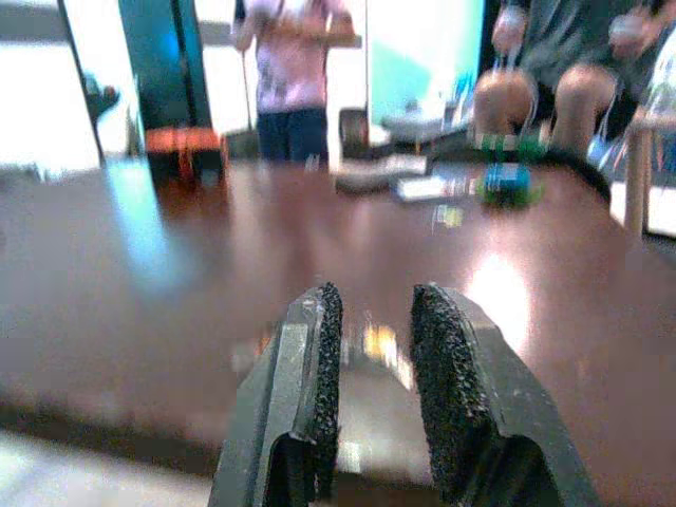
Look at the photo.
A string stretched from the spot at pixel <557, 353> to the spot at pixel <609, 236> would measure 0.231 m.
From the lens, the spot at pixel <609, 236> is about 0.432 m away.
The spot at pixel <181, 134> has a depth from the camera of 0.779 m.
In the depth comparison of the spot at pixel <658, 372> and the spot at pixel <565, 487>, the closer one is the spot at pixel <565, 487>.
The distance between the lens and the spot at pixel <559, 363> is 0.256 m.
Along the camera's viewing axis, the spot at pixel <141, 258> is 0.426 m out.
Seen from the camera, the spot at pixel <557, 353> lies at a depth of 0.265 m.
